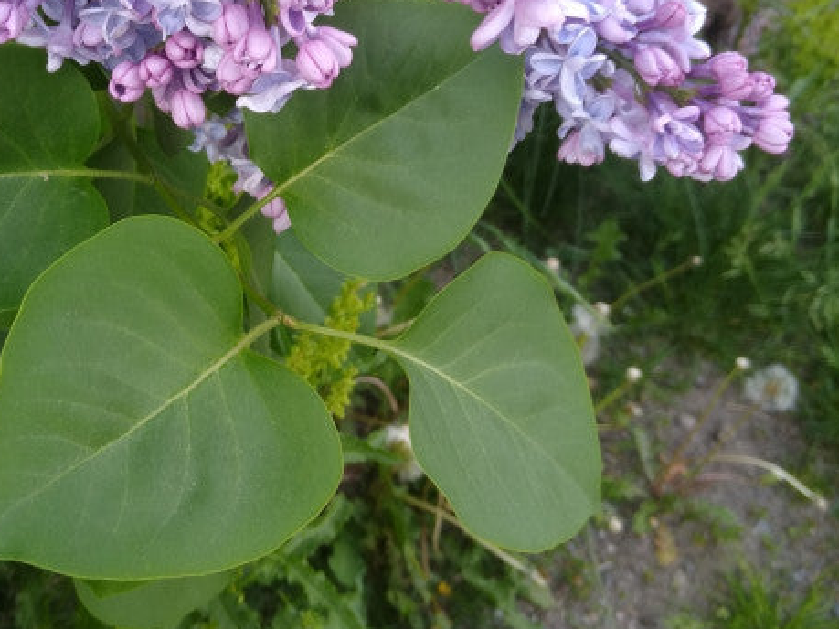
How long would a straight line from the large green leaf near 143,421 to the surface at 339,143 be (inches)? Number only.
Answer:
2.9
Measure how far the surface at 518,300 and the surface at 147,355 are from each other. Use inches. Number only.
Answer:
3.2
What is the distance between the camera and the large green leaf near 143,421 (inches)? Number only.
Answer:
12.1
